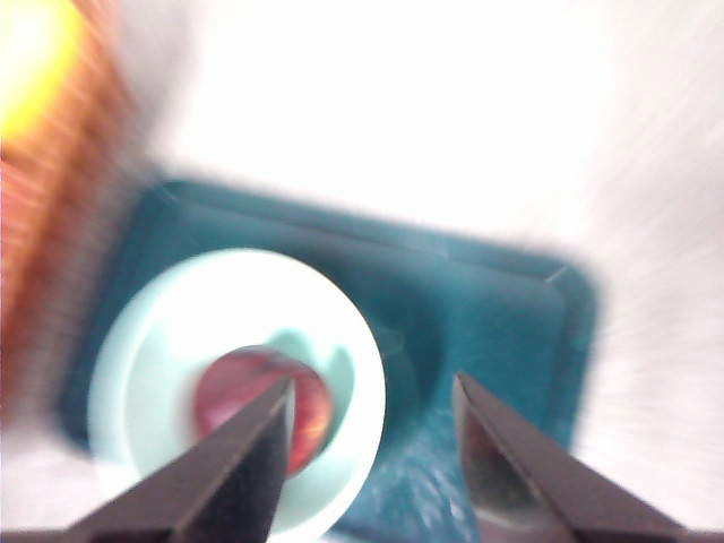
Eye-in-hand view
(1) What's farther from the viewpoint: point (x=518, y=71) or point (x=136, y=502)?
Solution: Point (x=518, y=71).
(2) how far apart point (x=518, y=71) and point (x=371, y=306)
Solution: About 16.2cm.
(3) Point (x=136, y=502) and point (x=208, y=89): distance?
Solution: About 31.0cm.
(4) Determine whether point (x=208, y=89) is positioned farther from the camera than point (x=371, y=306). Return a boolean.
Solution: True
(5) Does point (x=35, y=523) sit beyond the 50cm mark from the camera? Return a boolean.
Solution: False
(6) What's the camera's distance to point (x=42, y=256)?
Solution: About 27.8cm.
(7) Roughly how far is point (x=35, y=523) from point (x=42, y=256) in the actual scene?
Solution: About 14.8cm.
(8) Along the viewing direction, how far away is point (x=45, y=172)?
Solution: About 25.8cm.
